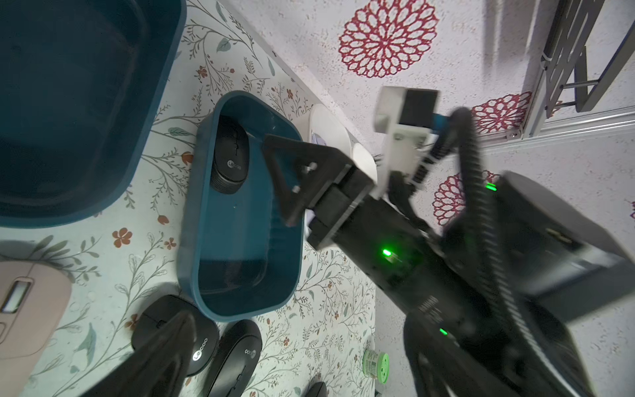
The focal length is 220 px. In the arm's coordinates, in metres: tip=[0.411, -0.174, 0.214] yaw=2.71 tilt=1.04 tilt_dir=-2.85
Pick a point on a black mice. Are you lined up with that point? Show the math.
Black mice: pixel (168, 305)
Going straight down, the gripper lands at: (136, 270)
Gap right in the image ≈ 0.027 m
Gap up in the image ≈ -0.035 m
Image right, in the arm's axes = (cos(yaw), sin(yaw)) = (cos(2.71), sin(2.71)) = (-0.908, 0.418)
Image up, in the arm's axes = (-sin(yaw), cos(yaw)) = (-0.418, -0.908)
Move = gap right × image right + gap up × image up = 0.027 × (-0.908, 0.418) + (-0.035) × (-0.418, -0.908) = (-0.010, 0.043) m
New position = tip + move = (0.411, -0.174) + (-0.010, 0.043) = (0.401, -0.131) m
Distance to move = √((-0.010)² + 0.043²) = 0.044 m
Lined up (within 0.02 m)? 0.044 ≥ 0.02, so no
